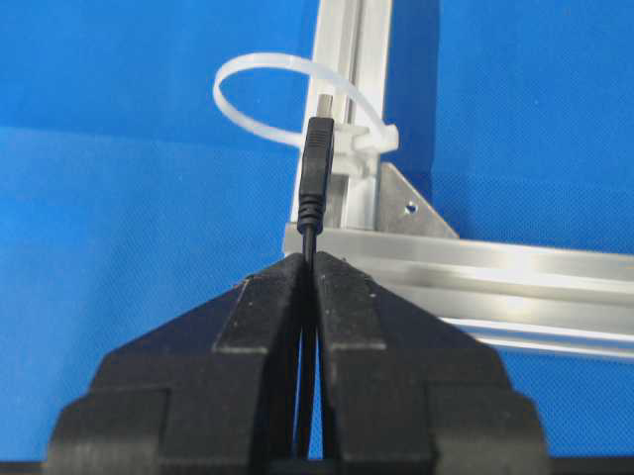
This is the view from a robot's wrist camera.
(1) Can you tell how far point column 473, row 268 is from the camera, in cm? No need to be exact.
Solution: Roughly 22 cm
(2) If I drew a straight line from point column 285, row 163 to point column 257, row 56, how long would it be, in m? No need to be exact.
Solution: Roughly 0.08 m
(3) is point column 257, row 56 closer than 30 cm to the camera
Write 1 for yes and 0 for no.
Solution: 1
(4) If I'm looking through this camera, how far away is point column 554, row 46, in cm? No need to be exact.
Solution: Roughly 28 cm
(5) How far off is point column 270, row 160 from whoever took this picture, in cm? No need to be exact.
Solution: Roughly 27 cm
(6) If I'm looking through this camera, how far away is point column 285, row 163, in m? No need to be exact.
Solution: Roughly 0.26 m
